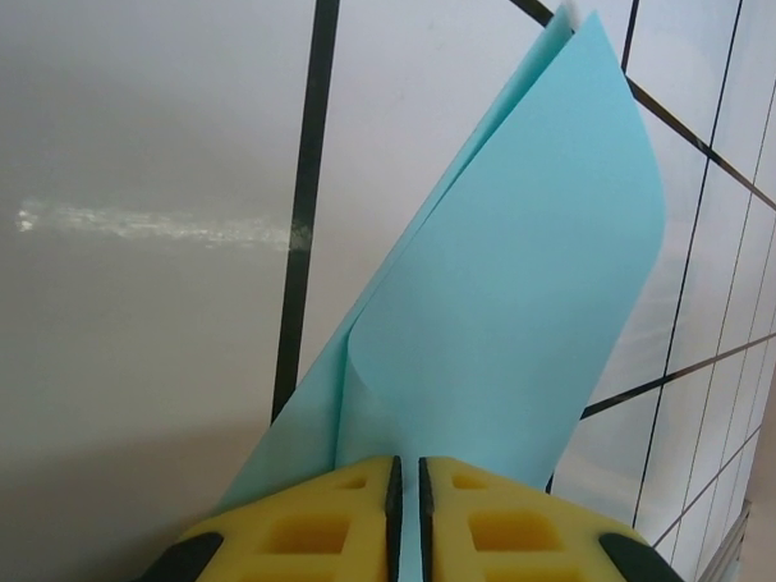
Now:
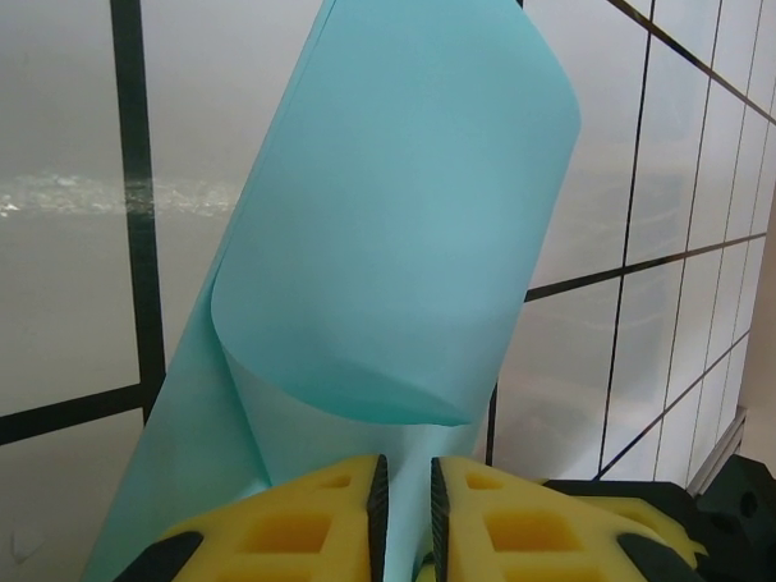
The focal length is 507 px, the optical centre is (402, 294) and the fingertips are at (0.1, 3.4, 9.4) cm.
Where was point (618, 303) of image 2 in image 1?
[656, 409]
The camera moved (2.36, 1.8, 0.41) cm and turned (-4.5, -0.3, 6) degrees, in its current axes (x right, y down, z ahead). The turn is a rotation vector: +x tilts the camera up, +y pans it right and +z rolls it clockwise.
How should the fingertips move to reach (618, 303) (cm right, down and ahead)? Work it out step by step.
In image 1: (656, 409)
Lens distortion: small
Without the rotation = (656, 409) rotated by (4.5, 0.3, -6) degrees = (665, 341)
Disparity in x = 665 - 618 = 47 px
Pixels from centre = 665 - 402 = 263 px
Depth = (focal length · move right - pixels from centre · move ahead) / disparity = (507 · 2.36 - 263 · 0.41) / 47 = (1196.52 - 107.83) / 47 = 1088.69 / 47 = 23.2 cm
Right of the camera = (x - centre x) · depth / focal length = (618 - 402) · 23.2 / 507 = 9.9 cm
Down from the camera = (y - centre y) · depth / focal length = (303 - 294) · 23.2 / 507 = 0.4 cm
Offset = (right, down, depth) - fingertips = (9.9, 0.4, 23.2) - (0.1, 3.4, 9.4) = (9.8, -3.0, 13.8) cm
Between the fingers? no
